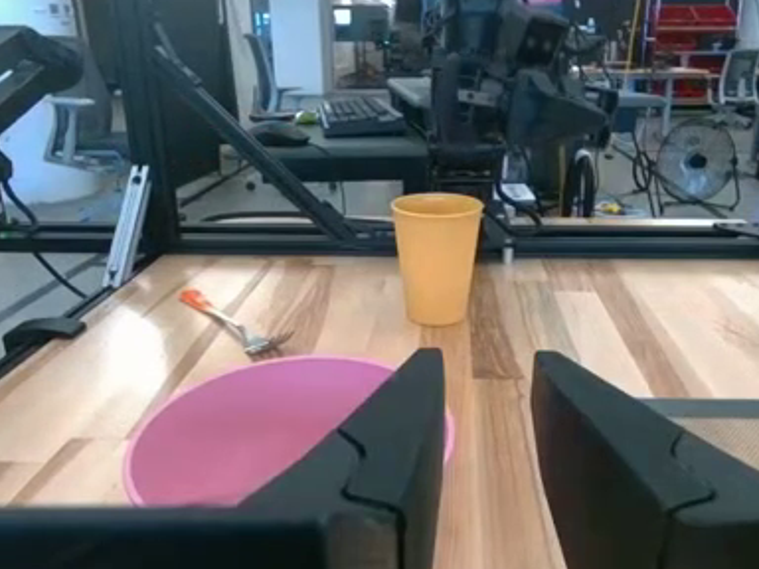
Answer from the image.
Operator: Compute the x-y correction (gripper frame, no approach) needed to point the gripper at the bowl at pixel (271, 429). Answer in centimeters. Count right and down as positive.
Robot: [-10.0, 15.9]
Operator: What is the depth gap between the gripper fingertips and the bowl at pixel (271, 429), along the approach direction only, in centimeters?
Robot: 21.4
